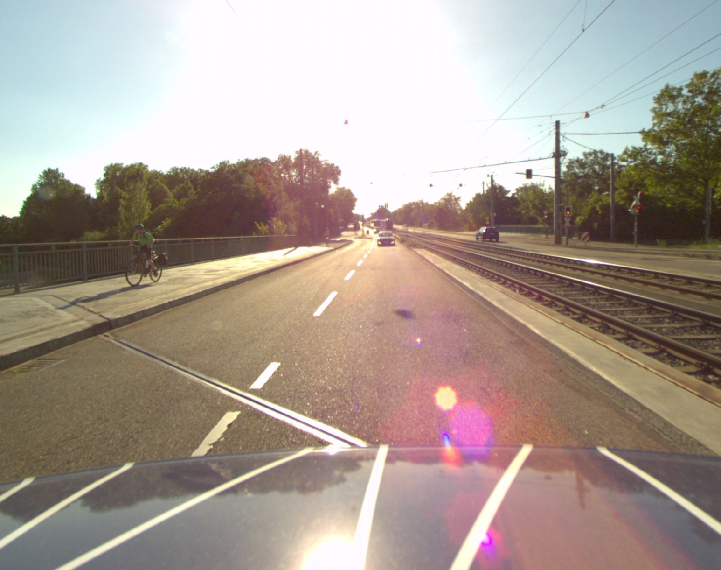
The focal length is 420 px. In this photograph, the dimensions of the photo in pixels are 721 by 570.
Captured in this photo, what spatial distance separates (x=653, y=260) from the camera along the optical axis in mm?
22306

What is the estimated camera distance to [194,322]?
8651mm

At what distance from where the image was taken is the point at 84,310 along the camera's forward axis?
30.0 feet

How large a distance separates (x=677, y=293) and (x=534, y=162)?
93.1ft

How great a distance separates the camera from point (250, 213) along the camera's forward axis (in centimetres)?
4722

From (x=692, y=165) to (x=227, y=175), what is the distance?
48.9 metres

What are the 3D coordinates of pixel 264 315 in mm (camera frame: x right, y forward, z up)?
(-1941, 8949, -588)

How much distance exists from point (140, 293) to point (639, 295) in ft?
40.1

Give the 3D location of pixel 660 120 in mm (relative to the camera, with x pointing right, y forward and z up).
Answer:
(27230, 35477, 14847)

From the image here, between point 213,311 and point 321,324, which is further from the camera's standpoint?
point 213,311

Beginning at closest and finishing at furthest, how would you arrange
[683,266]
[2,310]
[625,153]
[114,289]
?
[2,310] < [114,289] < [683,266] < [625,153]

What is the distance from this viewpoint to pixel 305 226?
48973mm

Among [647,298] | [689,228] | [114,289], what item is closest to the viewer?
[647,298]

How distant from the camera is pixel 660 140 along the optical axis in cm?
3394

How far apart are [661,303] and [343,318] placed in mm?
6346

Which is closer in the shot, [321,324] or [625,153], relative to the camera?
[321,324]

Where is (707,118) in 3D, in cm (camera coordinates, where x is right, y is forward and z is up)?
(2979, 3323, 1413)

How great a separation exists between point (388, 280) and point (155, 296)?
21.9 feet

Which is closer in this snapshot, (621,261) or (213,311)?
(213,311)

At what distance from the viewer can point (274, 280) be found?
15.2m

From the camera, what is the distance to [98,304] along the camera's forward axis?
996cm

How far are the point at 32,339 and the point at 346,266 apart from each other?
1389cm

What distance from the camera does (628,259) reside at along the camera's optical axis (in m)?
22.8
